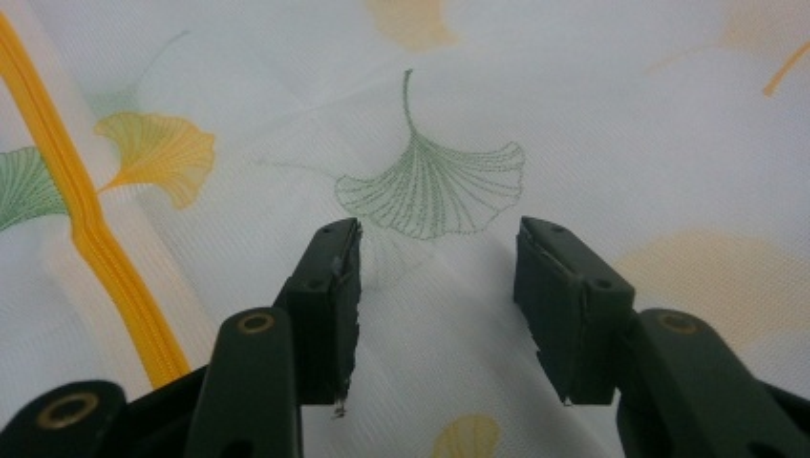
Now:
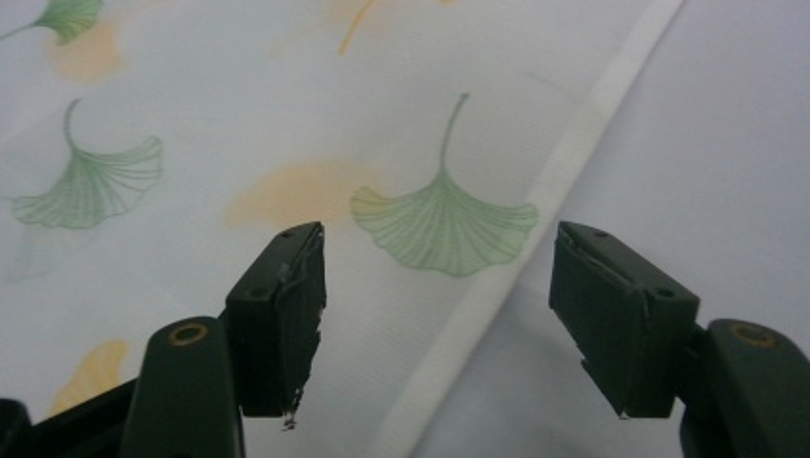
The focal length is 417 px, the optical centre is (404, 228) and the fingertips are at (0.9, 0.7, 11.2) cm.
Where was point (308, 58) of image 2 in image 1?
[705, 84]
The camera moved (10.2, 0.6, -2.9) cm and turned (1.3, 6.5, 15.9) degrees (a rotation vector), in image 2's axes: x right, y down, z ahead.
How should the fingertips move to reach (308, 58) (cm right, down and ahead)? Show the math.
Same point in image 1: (705, 84)
Lens distortion: small
With the camera's turn undone = (705, 84) rotated by (-1.3, -6.5, -15.9) degrees = (592, 38)
Parallax in x = 592 - 308 = 284 px
Pixels from centre = 592 - 404 = 188 px
Depth = (focal length * move right - pixels from centre * move ahead) / parallax = (417 * 10.2 - 188 * (-2.9)) / 284 = (4253.4 - (-545.2)) / 284 = 4798.6 / 284 = 16.9 cm
Right of the camera = (x - centre x) * depth / focal length = (308 - 404) * 16.9 / 417 = -3.9 cm
Down from the camera = (y - centre y) * depth / focal length = (58 - 228) * 16.9 / 417 = -6.9 cm
Offset = (right, down, depth) - fingertips = (-3.9, -6.9, 16.9) - (0.9, 0.7, 11.2) = (-4.8, -7.6, 5.7) cm
If I closed now, would that point be between the fingertips? no
